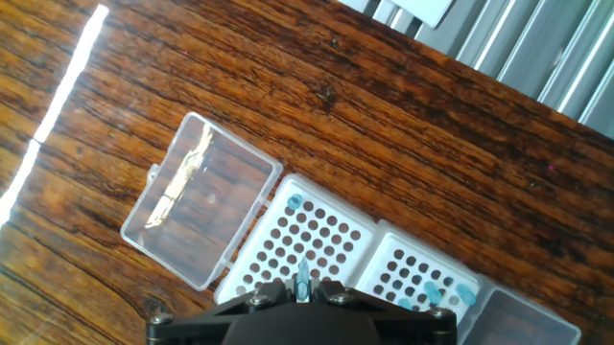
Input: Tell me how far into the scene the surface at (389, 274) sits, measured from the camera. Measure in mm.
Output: Depth: 330 mm.
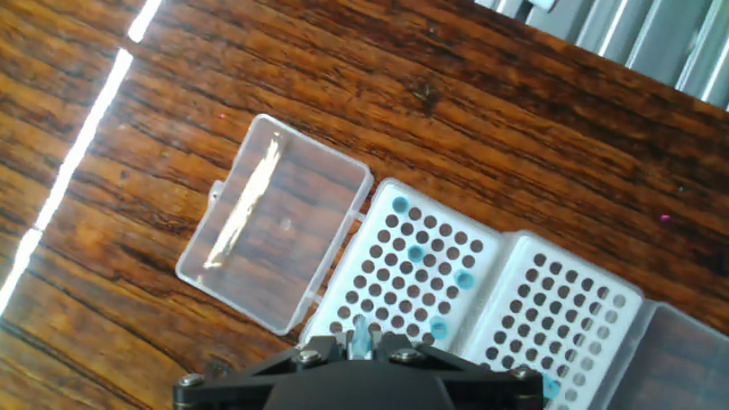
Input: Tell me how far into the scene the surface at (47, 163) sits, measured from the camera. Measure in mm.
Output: Depth: 377 mm.
